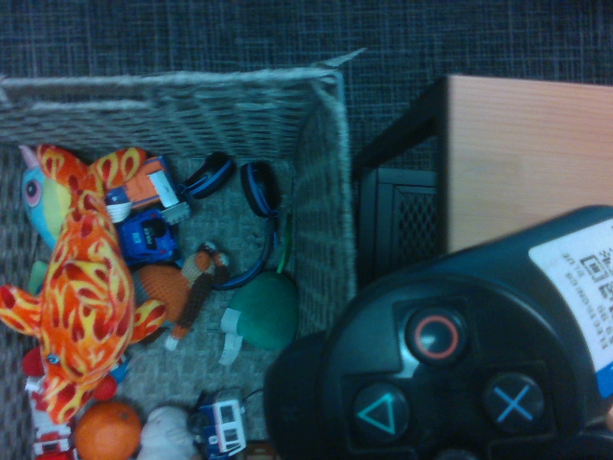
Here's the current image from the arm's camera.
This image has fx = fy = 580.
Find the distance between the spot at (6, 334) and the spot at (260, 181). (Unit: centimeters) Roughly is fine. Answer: About 34 cm.
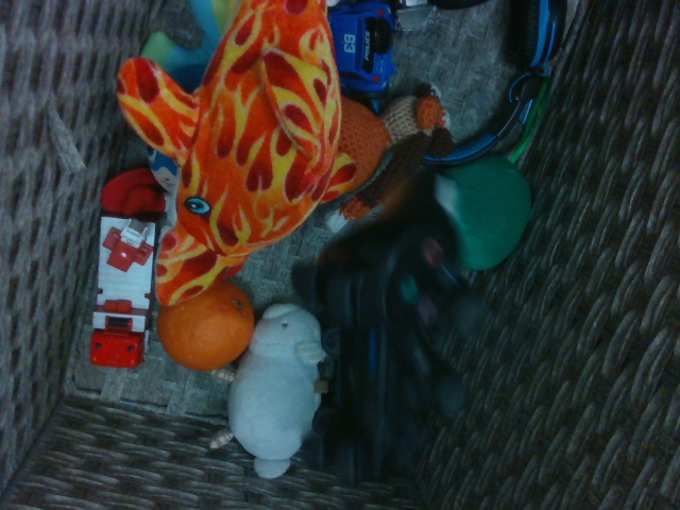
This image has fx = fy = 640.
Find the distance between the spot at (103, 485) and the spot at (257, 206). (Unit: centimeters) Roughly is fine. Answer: About 27 cm.
